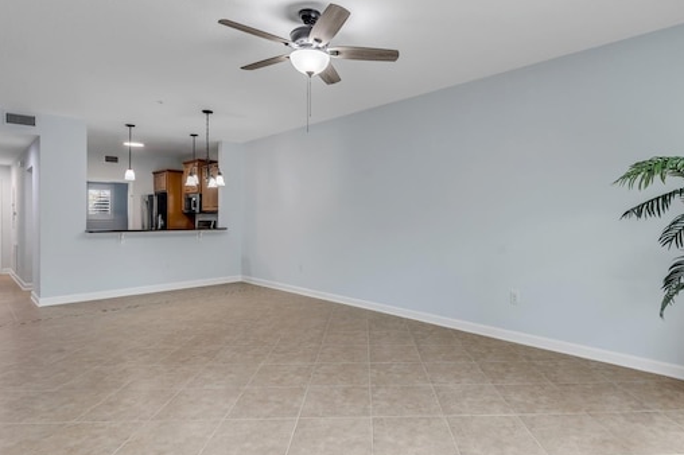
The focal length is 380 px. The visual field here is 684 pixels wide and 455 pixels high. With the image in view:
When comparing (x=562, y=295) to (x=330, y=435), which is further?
(x=562, y=295)

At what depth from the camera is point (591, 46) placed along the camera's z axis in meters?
3.09

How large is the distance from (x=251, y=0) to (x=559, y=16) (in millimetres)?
2236

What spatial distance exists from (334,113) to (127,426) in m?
4.23

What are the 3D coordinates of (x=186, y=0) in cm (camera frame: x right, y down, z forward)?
(-105, -155, 265)

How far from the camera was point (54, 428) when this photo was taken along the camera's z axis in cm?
248

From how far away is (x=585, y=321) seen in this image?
3.23 metres

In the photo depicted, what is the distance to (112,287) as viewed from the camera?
6291 mm

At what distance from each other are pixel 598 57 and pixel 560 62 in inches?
12.3

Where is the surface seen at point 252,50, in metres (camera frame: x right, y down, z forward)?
(-0.77, -1.56, 3.38)

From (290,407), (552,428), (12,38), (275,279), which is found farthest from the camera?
(275,279)

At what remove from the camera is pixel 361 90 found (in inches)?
173

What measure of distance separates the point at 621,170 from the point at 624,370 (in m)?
1.66

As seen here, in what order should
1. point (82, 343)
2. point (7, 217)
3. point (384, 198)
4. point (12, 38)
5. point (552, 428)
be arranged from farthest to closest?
point (7, 217)
point (384, 198)
point (82, 343)
point (12, 38)
point (552, 428)

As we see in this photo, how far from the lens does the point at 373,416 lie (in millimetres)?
2453

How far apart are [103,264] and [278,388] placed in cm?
461

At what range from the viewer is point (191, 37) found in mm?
3168

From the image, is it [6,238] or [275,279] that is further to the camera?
[6,238]

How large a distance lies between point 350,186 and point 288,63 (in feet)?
6.84

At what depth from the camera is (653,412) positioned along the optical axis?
7.61 ft

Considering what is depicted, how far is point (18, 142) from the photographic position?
6292 millimetres

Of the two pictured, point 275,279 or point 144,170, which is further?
point 144,170

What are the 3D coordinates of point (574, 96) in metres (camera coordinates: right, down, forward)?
(2.13, -1.20, 3.25)
